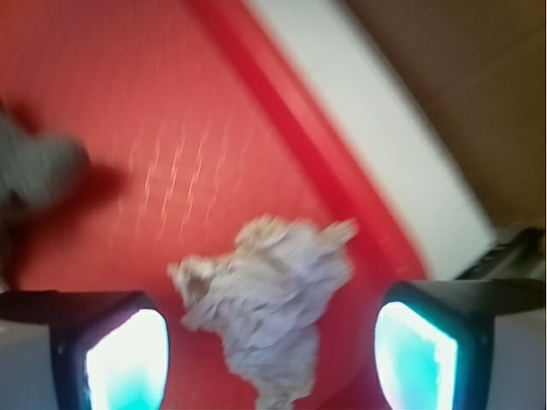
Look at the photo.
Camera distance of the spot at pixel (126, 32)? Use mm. 99 millimeters.
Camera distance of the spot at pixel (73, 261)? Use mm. 95 millimeters.
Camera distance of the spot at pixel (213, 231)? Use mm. 102 millimeters.
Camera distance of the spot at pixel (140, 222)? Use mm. 98 millimeters.
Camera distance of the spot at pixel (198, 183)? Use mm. 101 millimeters.
